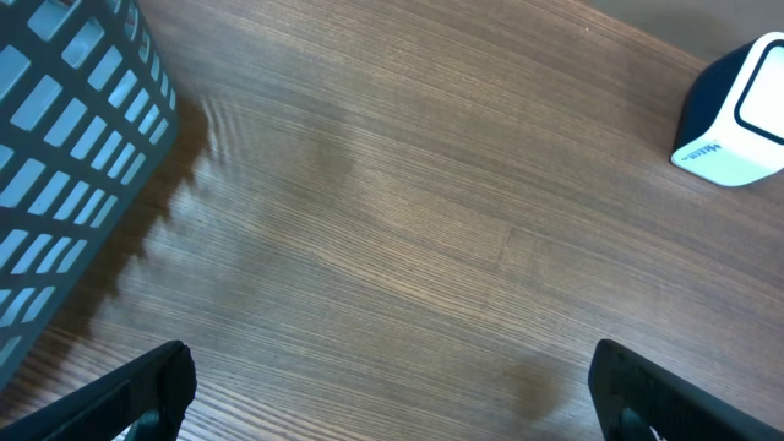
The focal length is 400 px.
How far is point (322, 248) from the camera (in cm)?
35.2
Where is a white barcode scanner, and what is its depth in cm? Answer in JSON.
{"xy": [730, 130], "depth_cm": 37.0}
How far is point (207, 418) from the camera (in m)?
0.314
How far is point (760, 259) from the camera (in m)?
0.423
